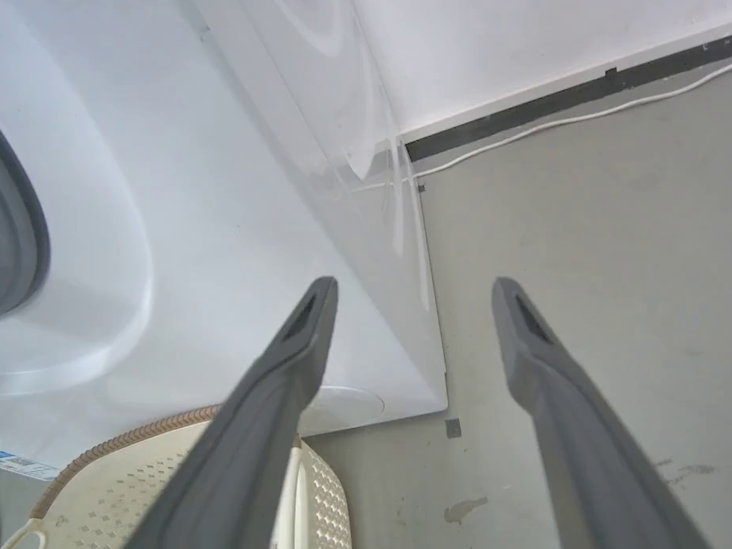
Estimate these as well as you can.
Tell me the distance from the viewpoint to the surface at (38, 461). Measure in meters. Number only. 0.519
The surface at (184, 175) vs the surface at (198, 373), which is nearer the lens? surface at (184, 175)
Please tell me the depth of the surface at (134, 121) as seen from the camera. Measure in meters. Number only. 0.179
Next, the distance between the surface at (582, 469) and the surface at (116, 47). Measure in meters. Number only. 0.204
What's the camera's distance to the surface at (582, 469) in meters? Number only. 0.060
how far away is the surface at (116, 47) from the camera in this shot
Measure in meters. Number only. 0.156
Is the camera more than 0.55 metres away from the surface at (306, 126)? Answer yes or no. No
